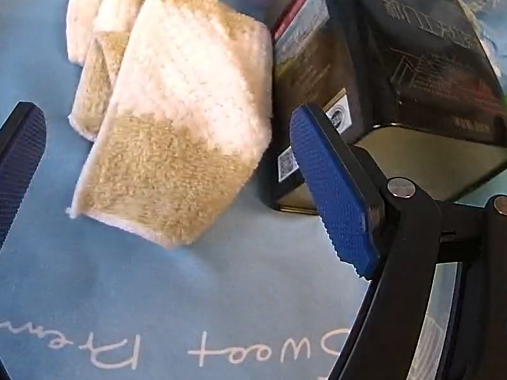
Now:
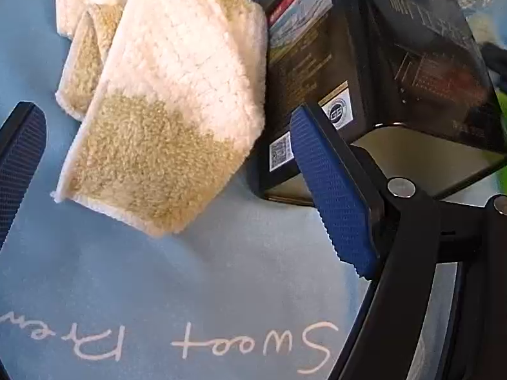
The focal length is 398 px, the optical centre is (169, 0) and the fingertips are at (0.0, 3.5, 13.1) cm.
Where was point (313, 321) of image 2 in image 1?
[331, 328]
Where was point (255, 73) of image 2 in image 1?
[260, 88]
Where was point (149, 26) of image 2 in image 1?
[155, 49]
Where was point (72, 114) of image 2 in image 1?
[85, 135]
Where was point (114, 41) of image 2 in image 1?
[122, 65]
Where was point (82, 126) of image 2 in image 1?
[94, 146]
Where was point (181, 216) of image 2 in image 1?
[191, 227]
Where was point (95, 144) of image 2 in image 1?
[106, 162]
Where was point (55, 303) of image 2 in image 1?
[71, 314]
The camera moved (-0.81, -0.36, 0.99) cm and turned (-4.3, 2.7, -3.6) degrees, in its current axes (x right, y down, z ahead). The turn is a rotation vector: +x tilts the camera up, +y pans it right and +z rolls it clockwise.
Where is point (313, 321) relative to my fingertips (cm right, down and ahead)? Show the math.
Same point in image 1: (331, 328)
Lens distortion: too large to triangulate
Estimated depth ~ 13.9 cm
Right of the camera ~ 7.1 cm
Down from the camera ~ 15.8 cm
Offset = (right, down, depth) - fingertips = (7.1, 15.8, 13.9) - (0.0, 3.5, 13.1) = (7.1, 12.3, 0.8) cm
Is that point where the fingertips would close? no
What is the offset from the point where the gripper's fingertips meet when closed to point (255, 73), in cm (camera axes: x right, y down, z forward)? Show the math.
Same point in image 1: (260, 88)
Lens distortion: small
Without the rotation = (260, 88) rotated by (4.3, -2.7, 3.6) degrees = (235, 61)
Parallax in x = 235 - 255 = -20 px
Pixels from centre = 235 - 169 = 66 px
Depth = (focal length * move right - pixels from centre * move ahead) / parallax = (398 * (-0.81) - 66 * 0.99) / (-20) = (-322.38 - 65.34) / (-20) = -387.72 / (-20) = 19.4 cm
Right of the camera = (x - centre x) * depth / focal length = (255 - 169) * 19.4 / 398 = 4.2 cm
Down from the camera = (y - centre y) * depth / focal length = (73 - 0) * 19.4 / 398 = 3.6 cm
Offset = (right, down, depth) - fingertips = (4.2, 3.6, 19.4) - (0.0, 3.5, 13.1) = (4.2, 0.1, 6.3) cm
Is that point where the fingertips would close? no
